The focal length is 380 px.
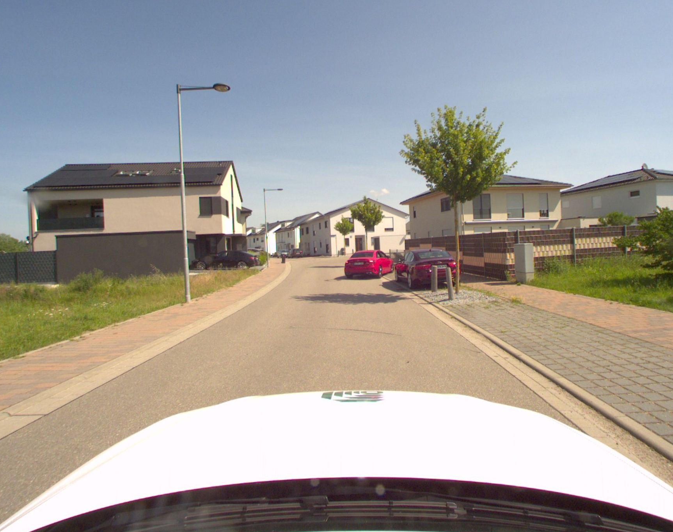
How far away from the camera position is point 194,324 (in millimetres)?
8085

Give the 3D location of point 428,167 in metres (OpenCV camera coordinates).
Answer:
(2.58, -2.72, 10.41)

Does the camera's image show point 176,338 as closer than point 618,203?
Yes

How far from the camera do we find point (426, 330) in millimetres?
7017

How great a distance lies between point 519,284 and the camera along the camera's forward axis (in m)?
12.4

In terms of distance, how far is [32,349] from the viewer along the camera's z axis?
6221 mm

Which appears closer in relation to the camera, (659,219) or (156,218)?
(659,219)

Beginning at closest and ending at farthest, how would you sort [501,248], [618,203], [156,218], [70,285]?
[501,248], [70,285], [156,218], [618,203]

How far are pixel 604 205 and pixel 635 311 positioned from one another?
121ft

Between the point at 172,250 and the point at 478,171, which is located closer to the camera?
the point at 478,171

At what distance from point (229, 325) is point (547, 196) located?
3242 cm

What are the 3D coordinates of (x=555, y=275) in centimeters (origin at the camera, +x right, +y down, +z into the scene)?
(798, 33, 1355)

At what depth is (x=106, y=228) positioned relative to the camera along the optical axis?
2809cm

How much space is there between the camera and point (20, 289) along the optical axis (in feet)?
80.9

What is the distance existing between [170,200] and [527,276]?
2507 centimetres

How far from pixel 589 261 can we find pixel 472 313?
8.90 metres

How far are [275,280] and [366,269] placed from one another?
4.49 m

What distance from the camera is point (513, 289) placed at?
1141 centimetres

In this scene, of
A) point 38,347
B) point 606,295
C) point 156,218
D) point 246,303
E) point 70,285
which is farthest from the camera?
point 156,218

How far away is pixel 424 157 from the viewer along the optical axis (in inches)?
406

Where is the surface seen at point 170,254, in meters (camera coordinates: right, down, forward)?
(-11.32, -0.83, 26.13)

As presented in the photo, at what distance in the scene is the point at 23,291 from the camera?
77.0 feet

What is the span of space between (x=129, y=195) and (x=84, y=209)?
5390 millimetres
